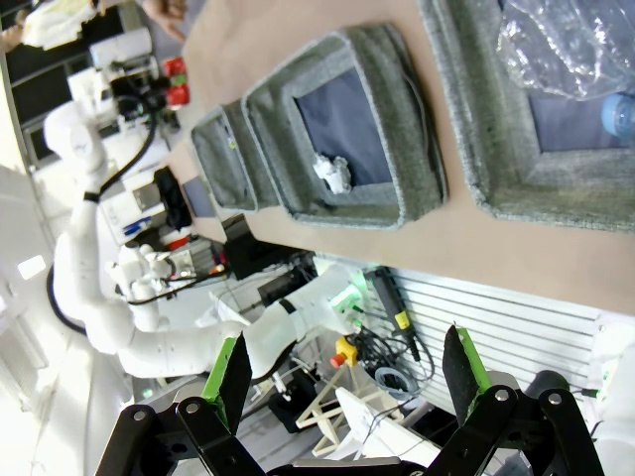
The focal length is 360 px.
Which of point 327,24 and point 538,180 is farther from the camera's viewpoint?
point 327,24

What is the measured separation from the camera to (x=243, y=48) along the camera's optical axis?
1.983ft

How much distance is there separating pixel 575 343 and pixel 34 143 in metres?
5.899

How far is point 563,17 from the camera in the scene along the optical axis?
19.2 centimetres

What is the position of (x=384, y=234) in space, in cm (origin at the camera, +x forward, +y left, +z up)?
(52.5, -9.4, 1.4)

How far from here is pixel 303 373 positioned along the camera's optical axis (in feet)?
10.588

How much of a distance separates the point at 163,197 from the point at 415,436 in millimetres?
2197

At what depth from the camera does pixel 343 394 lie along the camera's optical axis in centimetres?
111.8

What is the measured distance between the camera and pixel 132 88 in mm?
707

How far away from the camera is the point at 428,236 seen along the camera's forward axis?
45.1cm

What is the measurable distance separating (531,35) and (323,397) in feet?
8.669

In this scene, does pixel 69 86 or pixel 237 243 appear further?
pixel 69 86

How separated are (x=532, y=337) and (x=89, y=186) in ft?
3.098

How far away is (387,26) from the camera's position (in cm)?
33.8

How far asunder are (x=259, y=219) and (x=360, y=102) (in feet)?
1.749

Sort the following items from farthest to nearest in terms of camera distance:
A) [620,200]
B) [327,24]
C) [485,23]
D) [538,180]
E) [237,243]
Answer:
[237,243] → [327,24] → [538,180] → [485,23] → [620,200]

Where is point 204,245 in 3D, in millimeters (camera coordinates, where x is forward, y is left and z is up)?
(2284, 749, -8)

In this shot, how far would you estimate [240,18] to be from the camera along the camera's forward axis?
1.856ft

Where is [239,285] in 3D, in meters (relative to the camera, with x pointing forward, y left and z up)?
(2.960, 0.669, -0.341)

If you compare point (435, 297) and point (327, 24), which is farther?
point (435, 297)

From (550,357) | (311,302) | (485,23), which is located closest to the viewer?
(485,23)

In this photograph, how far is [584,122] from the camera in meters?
0.224

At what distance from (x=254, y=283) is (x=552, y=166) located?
2.877 meters
